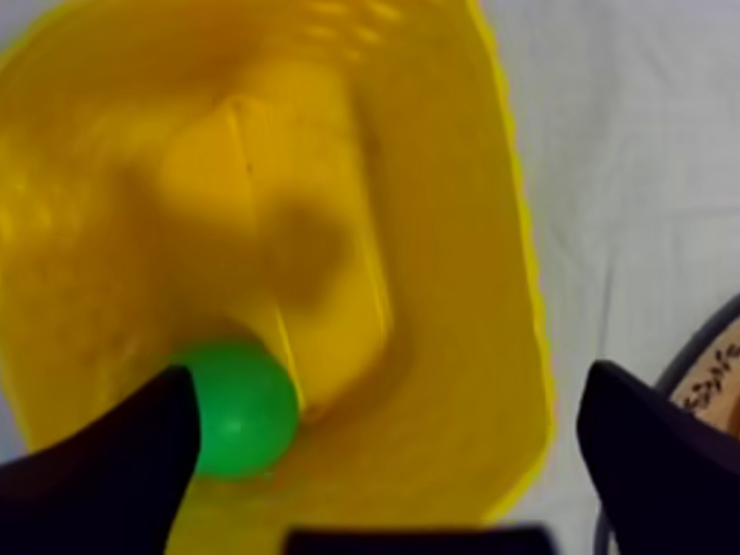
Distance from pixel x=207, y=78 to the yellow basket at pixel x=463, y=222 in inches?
5.3

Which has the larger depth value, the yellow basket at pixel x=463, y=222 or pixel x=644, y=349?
pixel x=644, y=349

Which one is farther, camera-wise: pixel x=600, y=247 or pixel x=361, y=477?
pixel x=600, y=247

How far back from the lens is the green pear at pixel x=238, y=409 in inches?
9.2

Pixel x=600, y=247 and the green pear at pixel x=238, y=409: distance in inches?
8.4

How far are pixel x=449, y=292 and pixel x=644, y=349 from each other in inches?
5.9

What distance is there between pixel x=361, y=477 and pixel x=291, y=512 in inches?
1.4

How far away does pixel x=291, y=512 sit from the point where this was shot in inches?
9.1

